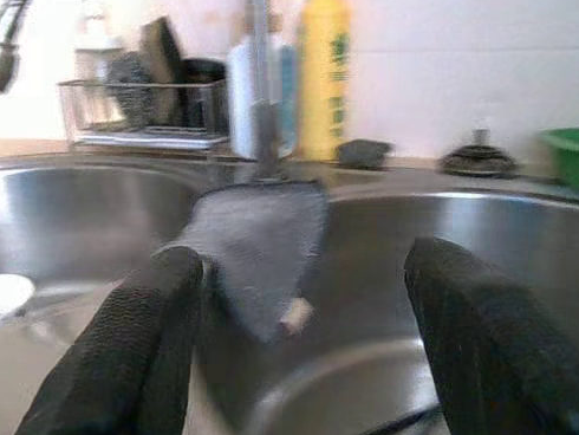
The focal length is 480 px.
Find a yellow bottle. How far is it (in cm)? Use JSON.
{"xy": [324, 60], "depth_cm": 48.4}
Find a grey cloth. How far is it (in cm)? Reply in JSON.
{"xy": [257, 238], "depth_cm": 36.6}
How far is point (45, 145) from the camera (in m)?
0.65
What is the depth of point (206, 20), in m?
0.55
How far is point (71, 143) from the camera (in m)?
0.63
